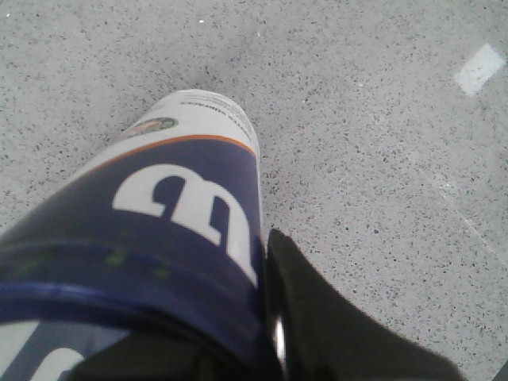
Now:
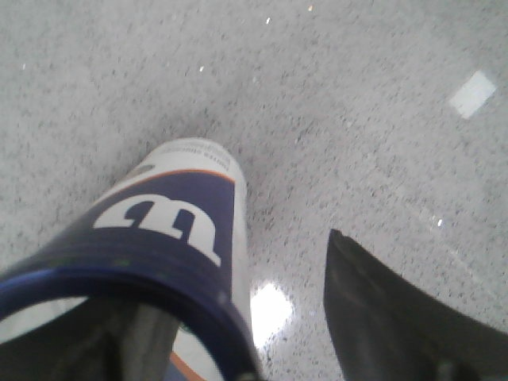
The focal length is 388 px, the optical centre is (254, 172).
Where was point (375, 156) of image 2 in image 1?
[387, 119]
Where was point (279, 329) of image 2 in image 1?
hidden
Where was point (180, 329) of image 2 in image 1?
hidden
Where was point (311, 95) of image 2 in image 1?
[320, 52]
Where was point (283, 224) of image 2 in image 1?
[289, 189]
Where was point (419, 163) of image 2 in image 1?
[434, 128]
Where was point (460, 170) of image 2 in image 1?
[477, 135]
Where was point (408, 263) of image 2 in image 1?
[420, 231]
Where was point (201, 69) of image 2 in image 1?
[201, 21]
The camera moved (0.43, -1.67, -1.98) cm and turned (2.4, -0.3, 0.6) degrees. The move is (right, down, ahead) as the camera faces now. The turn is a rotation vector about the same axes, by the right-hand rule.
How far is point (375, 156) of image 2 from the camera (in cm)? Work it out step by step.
Same point in image 1: (387, 119)
Lens distortion: small
With the camera's turn undone = (387, 119) rotated by (-2.4, 0.3, -0.6) degrees = (388, 134)
Shift in y = 134 − 156 = -22 px
Pixels from centre = 134 − 172 = -38 px
Depth = (focal length × move down − pixels from centre × move ahead) / shift = (388 × (-1.67) − (-38) × (-1.98)) / (-22) = (-647.96 − 75.24) / (-22) = -723.2 / (-22) = 32.9 cm
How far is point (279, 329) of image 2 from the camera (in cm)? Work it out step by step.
Same point in image 1: hidden, so can't triangulate
Depth ≈ 28.8 cm
